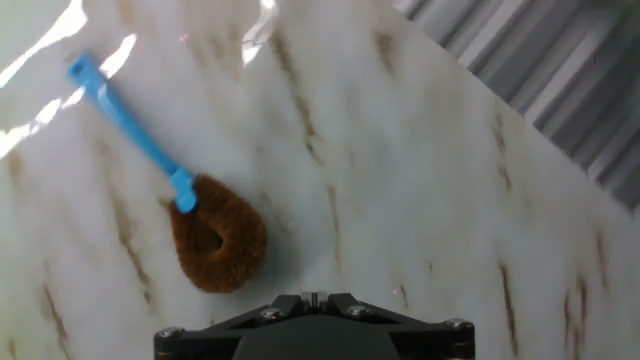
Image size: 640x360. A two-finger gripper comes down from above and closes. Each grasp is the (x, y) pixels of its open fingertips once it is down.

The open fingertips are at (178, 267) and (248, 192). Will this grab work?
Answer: Yes

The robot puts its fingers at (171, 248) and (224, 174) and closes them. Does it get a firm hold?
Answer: Yes

